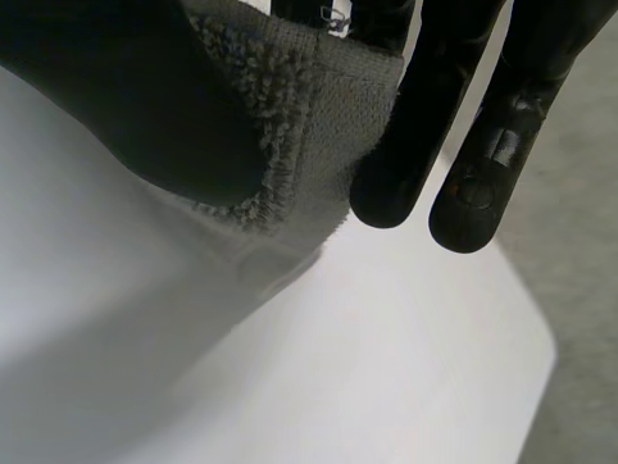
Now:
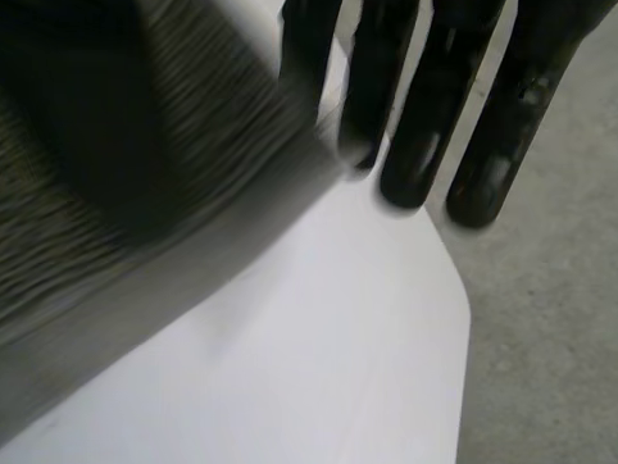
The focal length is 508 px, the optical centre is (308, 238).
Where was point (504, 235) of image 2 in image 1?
[584, 290]
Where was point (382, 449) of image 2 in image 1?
[451, 426]
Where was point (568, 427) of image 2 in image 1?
out of view
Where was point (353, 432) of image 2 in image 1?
[429, 410]
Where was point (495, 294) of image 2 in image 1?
[581, 339]
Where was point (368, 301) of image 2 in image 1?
[450, 334]
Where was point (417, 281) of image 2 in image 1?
[497, 324]
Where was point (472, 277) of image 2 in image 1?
[560, 324]
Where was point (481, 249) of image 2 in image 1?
[565, 301]
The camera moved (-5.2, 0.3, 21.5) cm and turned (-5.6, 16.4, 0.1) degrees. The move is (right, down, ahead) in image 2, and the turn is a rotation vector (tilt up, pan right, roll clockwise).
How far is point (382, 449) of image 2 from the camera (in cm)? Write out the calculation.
Same point in image 1: (451, 426)
Lens distortion: small
Without the rotation = (451, 426) rotated by (5.6, -16.4, -0.1) degrees = (300, 365)
Parallax in y = 365 - 449 = -84 px
Pixels from centre = 365 - 238 = 127 px
Depth = (focal length × move down - pixels from centre × move ahead) / parallax = (508 × 0.3 - 127 × 21.5) / (-84) = (152.4 - 2730.5) / (-84) = -2578.1 / (-84) = 30.7 cm
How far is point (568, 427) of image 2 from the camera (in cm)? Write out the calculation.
Same point in image 1: out of view, so can't triangulate
Estimated depth ≈ 64.8 cm
